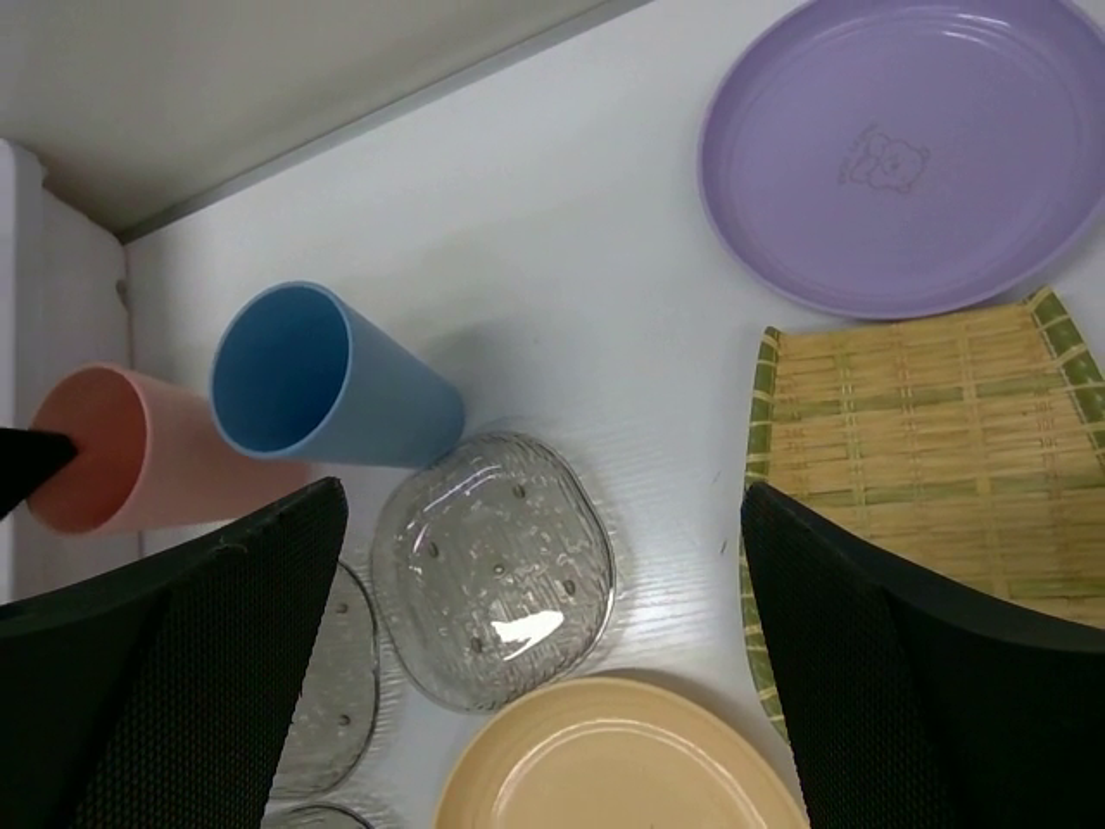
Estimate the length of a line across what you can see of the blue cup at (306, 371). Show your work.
Real size ≈ 12.4 cm
Edges: (214, 366), (445, 380)
Apparent size = √((445 - 214)² + (380 - 366)²) = 231 px
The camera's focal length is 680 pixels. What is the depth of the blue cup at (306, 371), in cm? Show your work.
Distance = focal length · real size / apparent size = 680 · 12.4 / 231 = 36.5 cm
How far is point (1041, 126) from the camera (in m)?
0.336
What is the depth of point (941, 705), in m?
0.069
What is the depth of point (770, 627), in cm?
12.7
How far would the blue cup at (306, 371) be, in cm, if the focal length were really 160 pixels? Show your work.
Distance = focal length · real size / apparent size = 160 · 12.4 / 231 = 8.6 cm
